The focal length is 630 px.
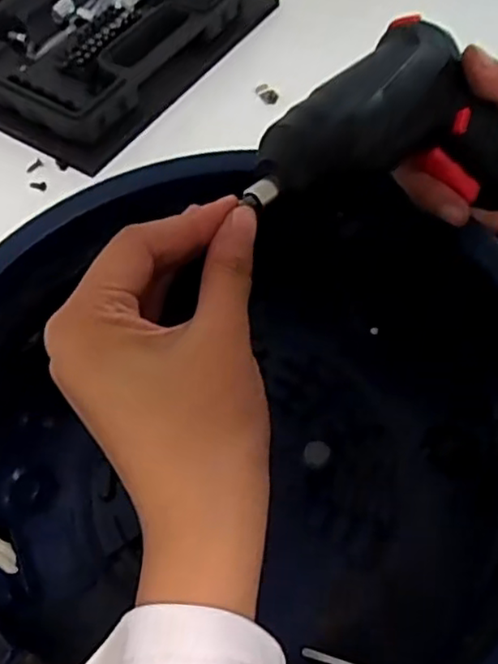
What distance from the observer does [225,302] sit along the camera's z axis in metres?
0.211

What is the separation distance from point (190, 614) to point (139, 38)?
464 mm

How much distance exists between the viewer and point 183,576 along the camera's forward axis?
6.71 inches

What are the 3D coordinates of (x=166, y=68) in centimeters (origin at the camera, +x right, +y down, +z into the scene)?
(-6.4, -20.1, 51.1)

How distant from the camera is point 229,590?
17.2cm

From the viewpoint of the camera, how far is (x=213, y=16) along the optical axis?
53.3 centimetres

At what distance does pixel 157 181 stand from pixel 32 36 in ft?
1.004

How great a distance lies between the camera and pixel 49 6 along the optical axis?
56.0 cm

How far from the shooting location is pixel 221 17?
0.538 meters

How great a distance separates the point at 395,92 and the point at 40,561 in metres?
0.272

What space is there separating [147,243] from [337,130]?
0.303 feet

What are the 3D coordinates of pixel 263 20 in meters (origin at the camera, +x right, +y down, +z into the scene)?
(0.013, -0.270, 0.581)

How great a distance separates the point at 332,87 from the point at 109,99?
26.6cm

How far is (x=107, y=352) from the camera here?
0.620ft

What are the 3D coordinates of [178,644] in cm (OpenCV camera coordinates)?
(-1.9, 8.3, 15.9)

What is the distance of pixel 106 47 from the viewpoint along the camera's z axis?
50.9 centimetres

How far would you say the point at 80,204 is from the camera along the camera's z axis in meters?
0.340
